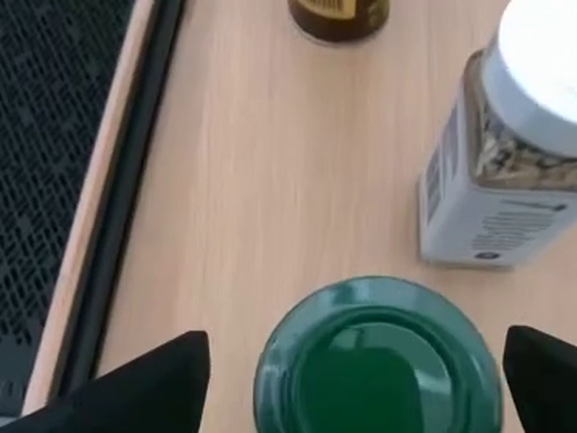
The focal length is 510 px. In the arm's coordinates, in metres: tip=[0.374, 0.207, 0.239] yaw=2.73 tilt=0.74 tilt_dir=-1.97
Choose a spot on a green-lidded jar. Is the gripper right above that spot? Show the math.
Green-lidded jar: pixel (379, 402)
Going straight down, the gripper lands at: (365, 352)
Error right in the image: about 0.000 m
Error up in the image: about -0.013 m
Image right, in the arm's axes = (cos(yaw), sin(yaw)) = (cos(2.73), sin(2.73)) = (-0.916, 0.400)
Image up, in the arm's axes = (-sin(yaw), cos(yaw)) = (-0.400, -0.916)
Move = error right * image right + error up * image up = 0.000 * (-0.916, 0.400) + (-0.013) * (-0.400, -0.916) = (0.005, 0.012) m
Goal = tip + move = (0.374, 0.207) + (0.005, 0.012) = (0.379, 0.219) m
Length of the move = sqrt(0.005^2 + 0.012^2) = 0.013 m
Lined up (within 0.02 m)? 0.013 < 0.02, so yes
